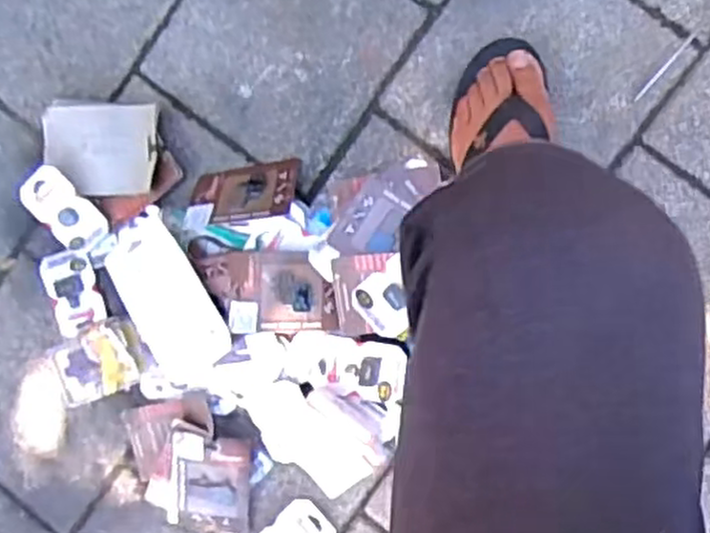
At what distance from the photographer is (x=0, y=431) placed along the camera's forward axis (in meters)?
0.962

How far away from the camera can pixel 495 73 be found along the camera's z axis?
2.357 ft

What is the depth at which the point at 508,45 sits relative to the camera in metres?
0.743

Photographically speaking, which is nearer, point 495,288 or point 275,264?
point 495,288

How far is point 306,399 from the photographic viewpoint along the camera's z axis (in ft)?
2.619

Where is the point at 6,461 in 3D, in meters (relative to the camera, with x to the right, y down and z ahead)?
(-0.399, 0.226, 0.962)

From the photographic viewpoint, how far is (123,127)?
846mm

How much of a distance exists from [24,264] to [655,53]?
744 millimetres

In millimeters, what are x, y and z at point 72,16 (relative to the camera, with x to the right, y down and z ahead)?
(-316, -288, 896)

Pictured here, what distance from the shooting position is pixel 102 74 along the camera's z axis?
88.9 centimetres

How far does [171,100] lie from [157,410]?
0.343 meters

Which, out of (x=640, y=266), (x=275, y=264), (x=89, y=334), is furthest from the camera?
(x=89, y=334)

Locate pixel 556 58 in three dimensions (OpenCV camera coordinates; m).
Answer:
(0.211, -0.217, 0.737)

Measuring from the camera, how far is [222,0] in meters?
0.839

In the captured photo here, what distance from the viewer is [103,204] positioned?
0.872 meters

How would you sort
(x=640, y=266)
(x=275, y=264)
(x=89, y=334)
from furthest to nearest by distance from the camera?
(x=89, y=334) → (x=275, y=264) → (x=640, y=266)

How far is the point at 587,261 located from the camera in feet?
0.861

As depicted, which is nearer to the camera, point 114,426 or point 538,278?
point 538,278

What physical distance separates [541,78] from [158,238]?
1.444 feet

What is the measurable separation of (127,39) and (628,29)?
557 mm

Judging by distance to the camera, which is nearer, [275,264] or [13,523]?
[275,264]

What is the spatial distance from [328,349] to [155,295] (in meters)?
0.196

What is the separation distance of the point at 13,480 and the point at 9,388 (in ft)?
0.353
